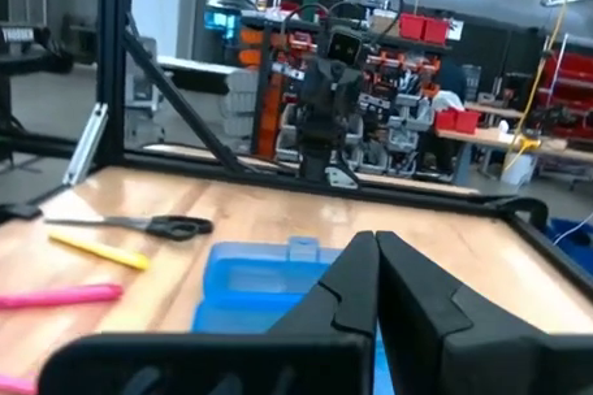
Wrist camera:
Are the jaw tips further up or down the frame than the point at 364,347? up
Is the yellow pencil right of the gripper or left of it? left
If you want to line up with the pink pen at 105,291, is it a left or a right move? left
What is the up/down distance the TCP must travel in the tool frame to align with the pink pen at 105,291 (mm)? 181 mm down
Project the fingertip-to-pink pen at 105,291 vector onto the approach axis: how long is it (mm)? 226 mm
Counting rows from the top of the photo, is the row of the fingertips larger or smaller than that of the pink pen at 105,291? smaller
